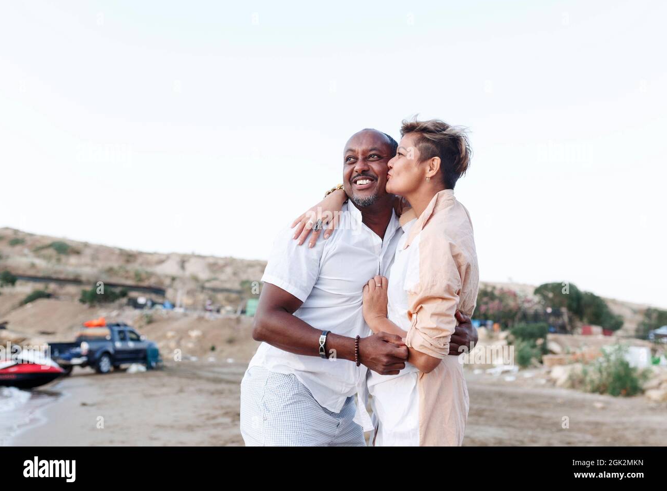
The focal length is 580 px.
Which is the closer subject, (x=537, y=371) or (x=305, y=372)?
(x=305, y=372)

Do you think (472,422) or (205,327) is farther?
(205,327)

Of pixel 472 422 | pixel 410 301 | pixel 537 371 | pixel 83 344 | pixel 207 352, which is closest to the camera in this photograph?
pixel 410 301

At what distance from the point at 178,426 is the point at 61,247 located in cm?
4224

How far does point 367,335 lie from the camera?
3.06m

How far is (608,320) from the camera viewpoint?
3316 cm

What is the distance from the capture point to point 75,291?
36346 millimetres

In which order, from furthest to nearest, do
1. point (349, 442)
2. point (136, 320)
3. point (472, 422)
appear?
1. point (136, 320)
2. point (472, 422)
3. point (349, 442)

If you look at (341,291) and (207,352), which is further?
(207,352)

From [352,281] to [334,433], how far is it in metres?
0.77

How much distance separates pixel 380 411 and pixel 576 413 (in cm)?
1172

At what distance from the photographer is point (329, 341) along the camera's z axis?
272cm

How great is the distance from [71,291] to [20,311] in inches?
279

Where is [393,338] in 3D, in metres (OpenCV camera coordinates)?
(0.27, 0.42, 2.59)

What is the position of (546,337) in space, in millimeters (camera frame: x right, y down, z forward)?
(8816, 3790, 23986)

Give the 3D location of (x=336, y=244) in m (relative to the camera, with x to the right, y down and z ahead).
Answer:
(0.02, 0.00, 2.96)

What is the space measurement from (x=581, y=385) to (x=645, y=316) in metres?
30.9

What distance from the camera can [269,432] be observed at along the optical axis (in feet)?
8.88

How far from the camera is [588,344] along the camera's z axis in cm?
2480

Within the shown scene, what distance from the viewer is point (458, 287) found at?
2.45 metres

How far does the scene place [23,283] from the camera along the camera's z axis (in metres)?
36.1

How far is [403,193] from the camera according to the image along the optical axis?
2945 millimetres

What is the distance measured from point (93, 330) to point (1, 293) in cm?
2087
